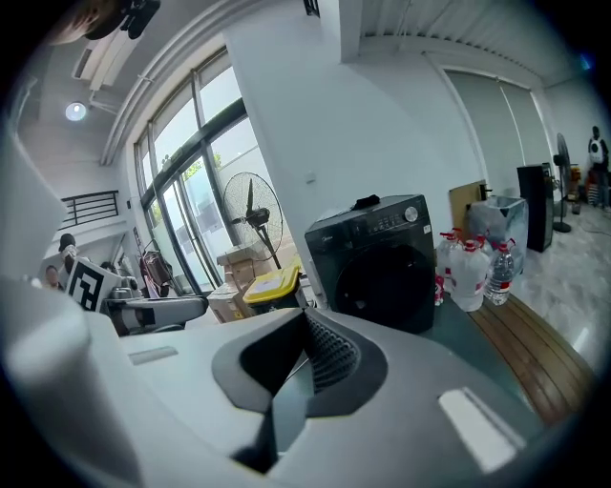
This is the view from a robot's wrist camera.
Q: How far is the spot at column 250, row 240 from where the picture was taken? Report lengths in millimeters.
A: 1364 millimeters
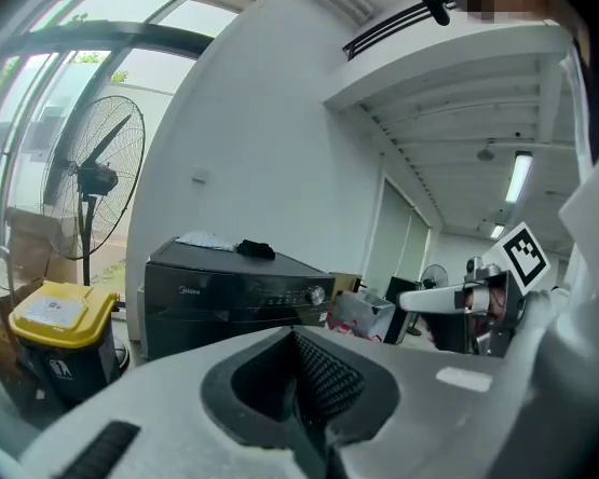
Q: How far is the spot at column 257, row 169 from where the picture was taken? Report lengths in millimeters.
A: 1140 millimeters
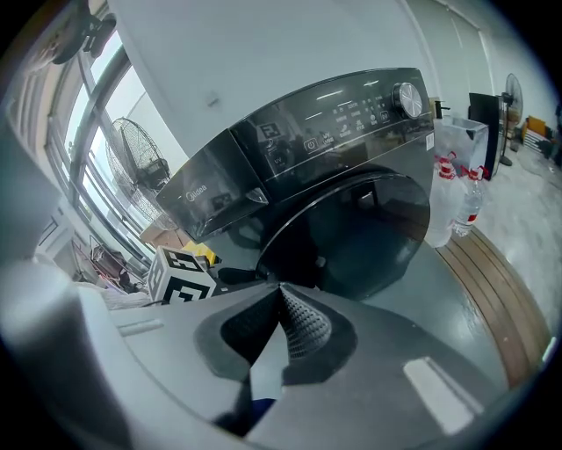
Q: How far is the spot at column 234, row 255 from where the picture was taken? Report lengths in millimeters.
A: 291 millimeters
